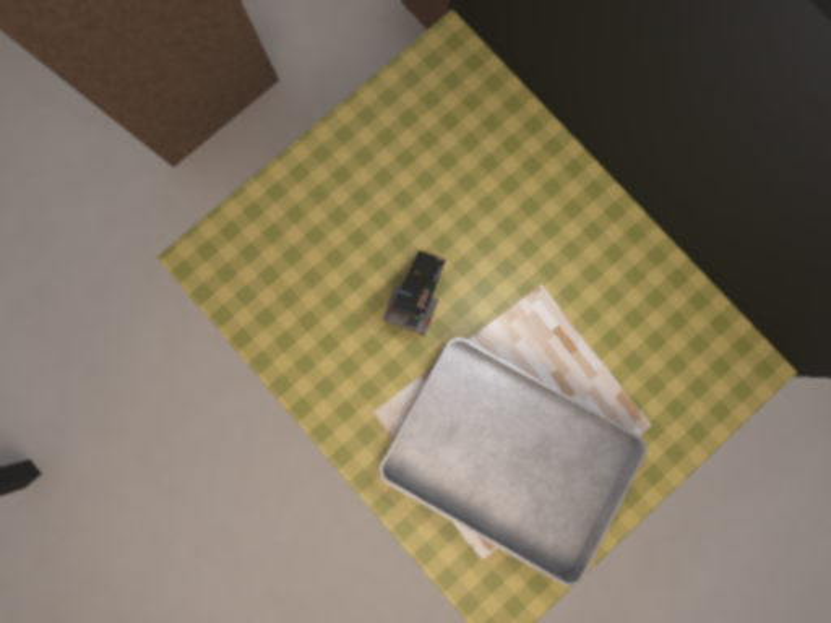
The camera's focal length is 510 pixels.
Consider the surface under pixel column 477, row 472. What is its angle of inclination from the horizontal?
About 0°
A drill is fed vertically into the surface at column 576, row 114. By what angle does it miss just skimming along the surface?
About 0°
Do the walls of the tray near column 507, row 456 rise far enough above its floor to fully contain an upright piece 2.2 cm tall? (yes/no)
Yes
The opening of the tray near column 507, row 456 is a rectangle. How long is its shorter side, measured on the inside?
About 28.0 cm
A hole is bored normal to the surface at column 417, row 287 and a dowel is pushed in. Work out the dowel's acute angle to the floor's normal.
About 43°
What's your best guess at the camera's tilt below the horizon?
About 85°
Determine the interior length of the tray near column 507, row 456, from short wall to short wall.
About 39.1 cm
